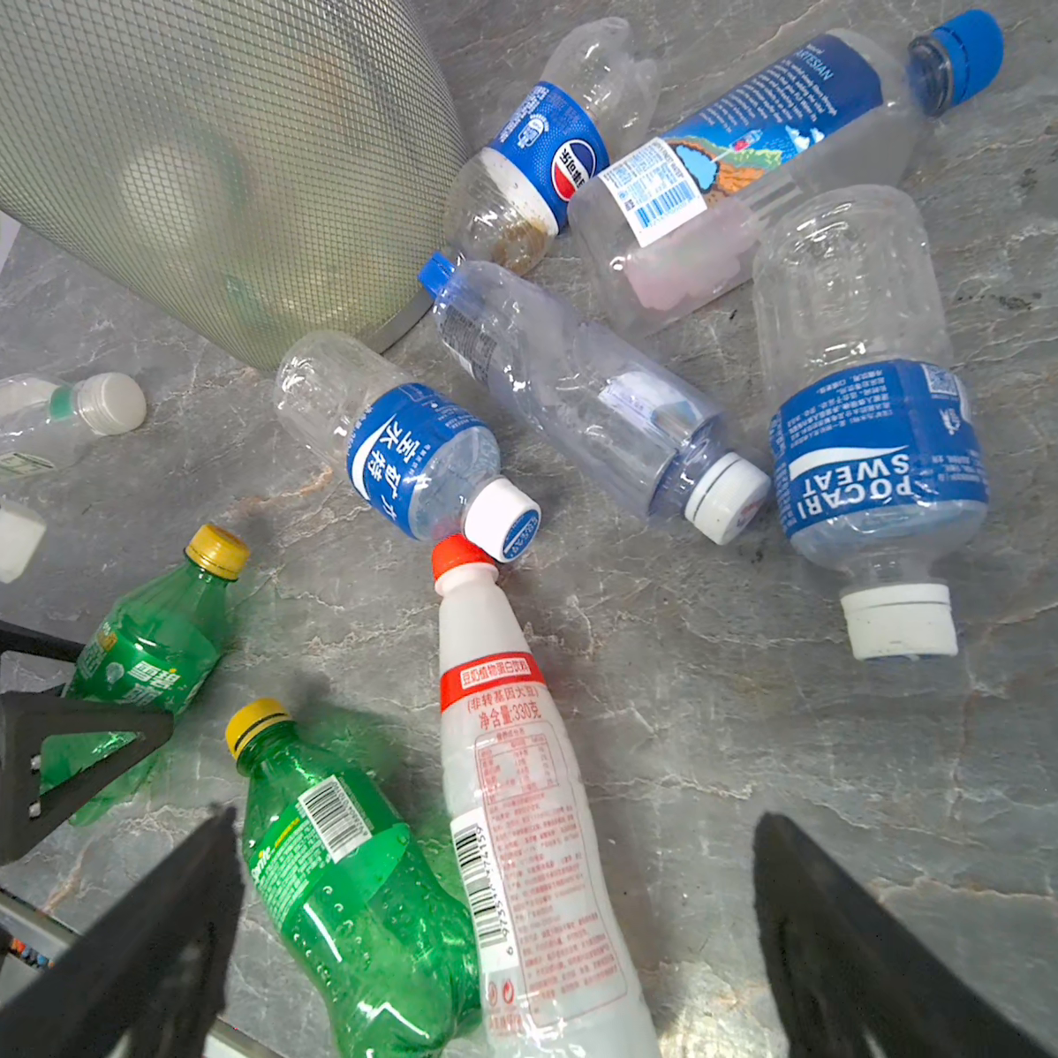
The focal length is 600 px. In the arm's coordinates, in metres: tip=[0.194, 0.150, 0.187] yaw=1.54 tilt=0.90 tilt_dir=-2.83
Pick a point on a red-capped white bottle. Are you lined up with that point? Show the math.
Red-capped white bottle: at (559, 980)
Going straight down, the gripper lands at: (659, 787)
Gap right in the picture ≈ -0.027 m
Gap up in the picture ≈ -0.050 m
Picture right, in the arm's axes = (cos(yaw), sin(yaw)) = (cos(1.54), sin(1.54)) = (0.031, 1.000)
Picture up, in the arm's axes = (-sin(yaw), cos(yaw)) = (-1.000, 0.031)
Move = gap right × picture right + gap up × picture up = -0.027 × (0.031, 1.000) + (-0.050) × (-1.000, 0.031) = (0.049, -0.029) m
New position = tip + move = (0.194, 0.150) + (0.049, -0.029) = (0.243, 0.121) m
Length of the move = √(0.049² + (-0.029)²) = 0.057 m
Lined up (within 0.02 m)? 0.057 ≥ 0.02, so no
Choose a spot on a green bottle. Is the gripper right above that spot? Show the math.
Green bottle: at (376, 933)
Going straight down, the gripper lands at: (659, 787)
Gap right in the picture ≈ -0.100 m
Gap up in the picture ≈ -0.044 m
Picture right, in the arm's axes = (cos(yaw), sin(yaw)) = (cos(1.54), sin(1.54)) = (0.031, 1.000)
Picture up, in the arm's axes = (-sin(yaw), cos(yaw)) = (-1.000, 0.031)
Move = gap right × picture right + gap up × picture up = -0.100 × (0.031, 1.000) + (-0.044) × (-1.000, 0.031) = (0.041, -0.101) m
New position = tip + move = (0.194, 0.150) + (0.041, -0.101) = (0.235, 0.049) m
Length of the move = √(0.041² + (-0.101)²) = 0.109 m
Lined up (within 0.02 m)? 0.109 ≥ 0.02, so no
